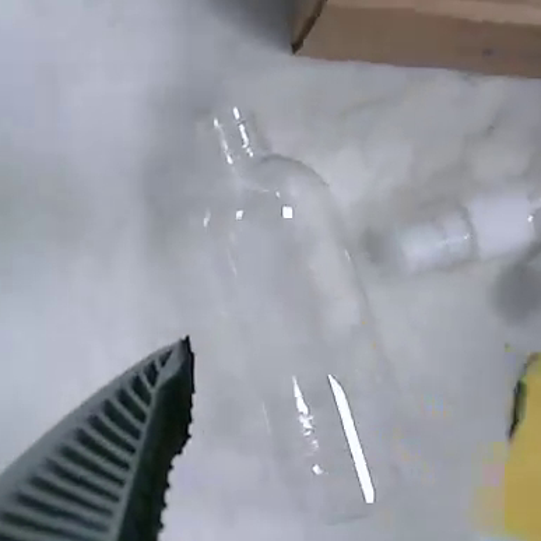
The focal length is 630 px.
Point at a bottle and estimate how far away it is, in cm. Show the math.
Location: (284, 276)
Edges: (229, 108), (362, 514)
Size in the image = sqrt((362 - 229)**2 + (514 - 108)**2) = 427 px
Actual size ~ 14.1 cm
Distance = focal length * actual size / size in the image = 630 * 14.1 / 427 = 20.8 cm
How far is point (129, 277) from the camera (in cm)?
20.0
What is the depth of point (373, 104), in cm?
20.3
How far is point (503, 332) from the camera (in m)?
0.210
